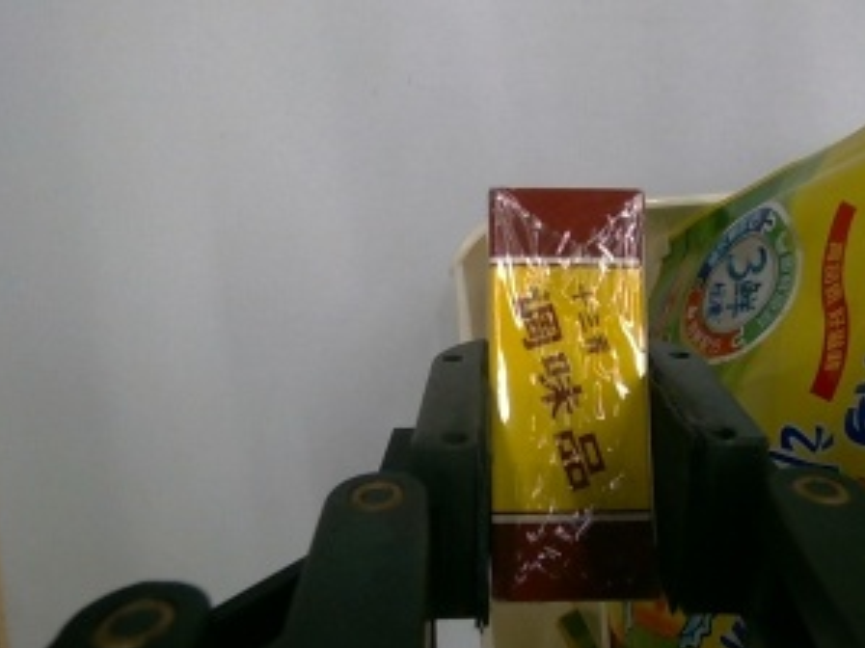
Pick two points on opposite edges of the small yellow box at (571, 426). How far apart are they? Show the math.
True span ≈ 6.0 cm
Edge pixels: (569, 188), (574, 602)
Span in the image = sqrt((574 - 569)^2 + (602 - 188)^2) = 414 px
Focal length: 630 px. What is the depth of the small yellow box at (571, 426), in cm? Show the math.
Distance from the camera = focal length * true span / span in the image = 630 * 6.0 / 414 = 9.1 cm
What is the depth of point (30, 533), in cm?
21.3
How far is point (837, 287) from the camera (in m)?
0.12
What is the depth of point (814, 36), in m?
0.26
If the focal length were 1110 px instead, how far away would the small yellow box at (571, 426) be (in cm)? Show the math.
Distance from the camera = focal length * true span / span in the image = 1110 * 6.0 / 414 = 16.1 cm
